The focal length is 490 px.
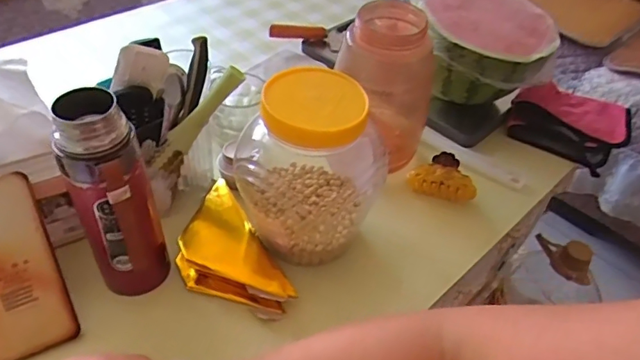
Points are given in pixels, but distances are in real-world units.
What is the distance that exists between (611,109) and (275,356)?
67.4 centimetres

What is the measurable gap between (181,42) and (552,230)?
0.973 m

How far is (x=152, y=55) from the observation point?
494 mm

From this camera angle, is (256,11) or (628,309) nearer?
(628,309)

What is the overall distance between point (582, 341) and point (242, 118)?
1.436 ft

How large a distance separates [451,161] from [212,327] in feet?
1.145

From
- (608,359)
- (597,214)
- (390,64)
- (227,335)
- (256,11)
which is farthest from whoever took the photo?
(597,214)

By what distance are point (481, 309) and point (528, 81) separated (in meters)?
0.429

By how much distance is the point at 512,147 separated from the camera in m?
0.696

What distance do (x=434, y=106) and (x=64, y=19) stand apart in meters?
0.961

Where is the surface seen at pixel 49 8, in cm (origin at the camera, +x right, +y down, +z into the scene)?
(-64.9, -41.3, 118.3)

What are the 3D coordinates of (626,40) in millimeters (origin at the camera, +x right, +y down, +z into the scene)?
(717, -326, 1152)

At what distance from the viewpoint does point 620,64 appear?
105.7cm

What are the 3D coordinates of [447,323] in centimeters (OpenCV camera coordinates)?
(8.9, 10.1, 34.6)

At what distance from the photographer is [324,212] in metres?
0.525

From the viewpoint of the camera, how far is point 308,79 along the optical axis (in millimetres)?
456

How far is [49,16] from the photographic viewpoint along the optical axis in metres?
1.192

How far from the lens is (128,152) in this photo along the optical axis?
15.53 inches

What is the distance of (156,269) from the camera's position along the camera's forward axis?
481 millimetres

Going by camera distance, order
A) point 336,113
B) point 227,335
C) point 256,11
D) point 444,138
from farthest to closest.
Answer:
point 256,11 → point 444,138 → point 227,335 → point 336,113

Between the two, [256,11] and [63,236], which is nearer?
[63,236]

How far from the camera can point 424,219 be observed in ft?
1.930

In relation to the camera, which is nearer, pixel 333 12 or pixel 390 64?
pixel 390 64
